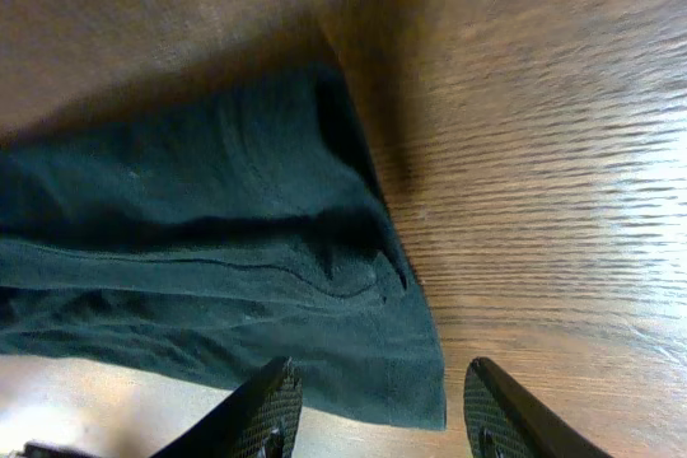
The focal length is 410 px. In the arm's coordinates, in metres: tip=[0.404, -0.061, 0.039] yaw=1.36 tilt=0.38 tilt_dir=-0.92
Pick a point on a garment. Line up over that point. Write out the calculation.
Garment: pixel (190, 253)
Spot straight below the gripper: (416, 252)
Gap right in the picture ≈ -0.061 m
Gap up in the picture ≈ 0.007 m
Picture right, in the arm's axes = (cos(yaw), sin(yaw)) = (cos(1.36), sin(1.36)) = (0.209, 0.978)
Picture up, in the arm's axes = (-sin(yaw), cos(yaw)) = (-0.978, 0.209)
Move = gap right × picture right + gap up × picture up = -0.061 × (0.209, 0.978) + 0.007 × (-0.978, 0.209) = (-0.020, -0.058) m
Target = tip + move = (0.404, -0.061) + (-0.020, -0.058) = (0.384, -0.119) m
Distance to move = √((-0.020)² + (-0.058)²) = 0.061 m
Lined up before the move (within 0.02 m)? 0.061 ≥ 0.02, so no
